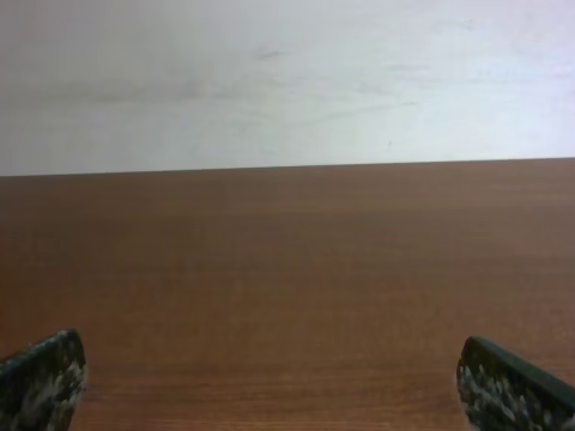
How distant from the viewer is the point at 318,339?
320mm

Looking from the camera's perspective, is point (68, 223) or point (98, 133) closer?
point (68, 223)

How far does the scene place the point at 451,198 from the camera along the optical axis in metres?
0.519

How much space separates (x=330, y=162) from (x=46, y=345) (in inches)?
22.55

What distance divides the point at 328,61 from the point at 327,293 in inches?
13.67

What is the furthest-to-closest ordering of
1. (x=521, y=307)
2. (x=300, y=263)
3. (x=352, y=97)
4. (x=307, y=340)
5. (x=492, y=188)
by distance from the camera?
1. (x=352, y=97)
2. (x=492, y=188)
3. (x=300, y=263)
4. (x=521, y=307)
5. (x=307, y=340)

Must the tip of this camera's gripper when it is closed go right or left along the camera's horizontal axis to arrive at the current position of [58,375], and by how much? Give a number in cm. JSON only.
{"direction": "left", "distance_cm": 4.6}

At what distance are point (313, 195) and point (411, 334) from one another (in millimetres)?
261

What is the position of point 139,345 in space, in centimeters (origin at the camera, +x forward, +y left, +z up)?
(32.1, 12.4, -10.9)

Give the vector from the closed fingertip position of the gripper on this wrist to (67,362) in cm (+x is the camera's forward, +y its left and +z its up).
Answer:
(-1.0, 4.6, 0.1)

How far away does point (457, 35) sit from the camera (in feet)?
1.748

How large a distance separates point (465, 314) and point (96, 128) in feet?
1.893

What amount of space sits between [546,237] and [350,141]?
0.295m

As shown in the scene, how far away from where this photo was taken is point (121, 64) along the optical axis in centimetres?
56.1

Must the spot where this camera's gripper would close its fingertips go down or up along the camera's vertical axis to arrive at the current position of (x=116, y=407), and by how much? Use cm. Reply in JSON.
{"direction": "down", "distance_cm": 10.3}

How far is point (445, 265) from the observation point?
1.303 ft

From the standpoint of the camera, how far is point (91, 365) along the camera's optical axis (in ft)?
0.999

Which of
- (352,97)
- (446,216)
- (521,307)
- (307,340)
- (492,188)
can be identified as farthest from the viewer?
(352,97)

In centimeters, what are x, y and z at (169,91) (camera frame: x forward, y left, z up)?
(57.8, 17.7, 18.6)

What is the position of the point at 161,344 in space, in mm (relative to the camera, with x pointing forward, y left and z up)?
(322, 106, -108)

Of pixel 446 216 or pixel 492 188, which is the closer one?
pixel 446 216

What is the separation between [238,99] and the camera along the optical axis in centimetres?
58.3

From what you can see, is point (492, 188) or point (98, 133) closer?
point (492, 188)

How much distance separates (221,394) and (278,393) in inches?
1.64

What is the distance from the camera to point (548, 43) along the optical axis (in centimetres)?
53.6

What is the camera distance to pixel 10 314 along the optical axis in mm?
359

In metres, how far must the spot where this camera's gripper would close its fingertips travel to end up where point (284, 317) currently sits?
0.253
